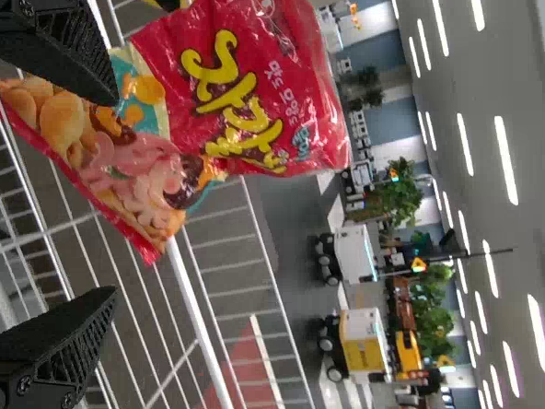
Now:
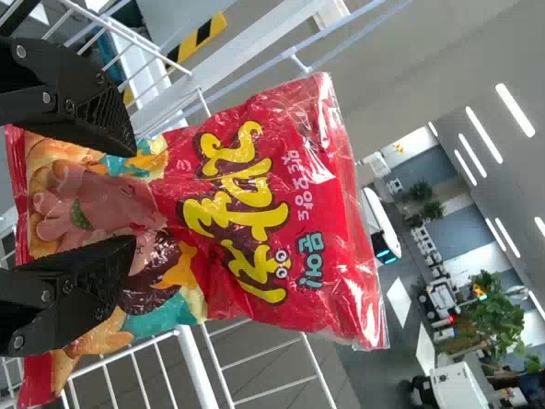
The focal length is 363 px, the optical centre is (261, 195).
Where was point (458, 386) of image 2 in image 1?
[354, 241]
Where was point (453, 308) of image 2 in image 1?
[368, 185]
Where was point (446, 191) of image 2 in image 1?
[390, 79]
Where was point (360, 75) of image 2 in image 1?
out of view
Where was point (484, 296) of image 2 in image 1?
[396, 178]
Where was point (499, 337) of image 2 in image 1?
[398, 212]
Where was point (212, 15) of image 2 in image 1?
out of view
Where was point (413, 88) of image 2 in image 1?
out of view
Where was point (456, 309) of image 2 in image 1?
[370, 186]
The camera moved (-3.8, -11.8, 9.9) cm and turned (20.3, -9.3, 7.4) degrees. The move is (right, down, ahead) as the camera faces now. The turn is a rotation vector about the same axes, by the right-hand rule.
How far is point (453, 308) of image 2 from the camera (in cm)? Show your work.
Same point in image 1: (368, 185)
Lens distortion: small
With the camera's turn undone = (368, 185) rotated by (-20.3, 9.3, -7.4) degrees = (450, 302)
Disparity in y = 302 - 308 = -6 px, too small to triangulate
Estimated depth: about 775.2 cm
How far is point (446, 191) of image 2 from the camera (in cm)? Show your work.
Same point in image 1: (390, 79)
Lens distortion: small
With the camera's turn undone = (390, 79) rotated by (-20.3, 9.3, -7.4) degrees = (443, 188)
Disparity in x = 443 - 446 = -3 px, too small to triangulate
Estimated depth: about 1161.2 cm
